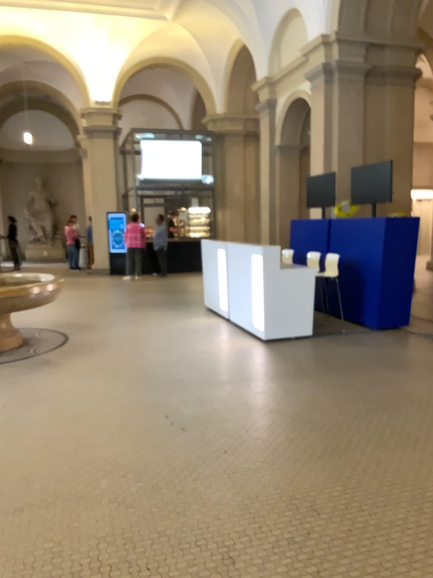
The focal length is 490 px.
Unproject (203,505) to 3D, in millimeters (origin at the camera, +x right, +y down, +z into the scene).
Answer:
(-74, 1119, 2494)

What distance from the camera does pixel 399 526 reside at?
230 centimetres

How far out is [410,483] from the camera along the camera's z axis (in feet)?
8.72

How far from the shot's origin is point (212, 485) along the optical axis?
106 inches

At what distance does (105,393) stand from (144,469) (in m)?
1.42

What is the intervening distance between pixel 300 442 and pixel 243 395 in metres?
0.96

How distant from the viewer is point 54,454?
3105 mm

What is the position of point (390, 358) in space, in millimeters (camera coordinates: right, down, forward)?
(1731, 718, 4875)

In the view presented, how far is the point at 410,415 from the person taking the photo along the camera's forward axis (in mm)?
3551

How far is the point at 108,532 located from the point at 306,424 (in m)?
1.64

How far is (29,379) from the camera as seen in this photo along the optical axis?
459cm

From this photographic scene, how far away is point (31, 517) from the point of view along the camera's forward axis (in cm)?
244

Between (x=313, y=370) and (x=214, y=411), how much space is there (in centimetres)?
133

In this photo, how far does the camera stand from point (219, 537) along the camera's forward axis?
7.36 ft

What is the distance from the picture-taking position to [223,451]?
10.1ft

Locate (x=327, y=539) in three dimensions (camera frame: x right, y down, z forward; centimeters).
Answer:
(50, 114, 220)
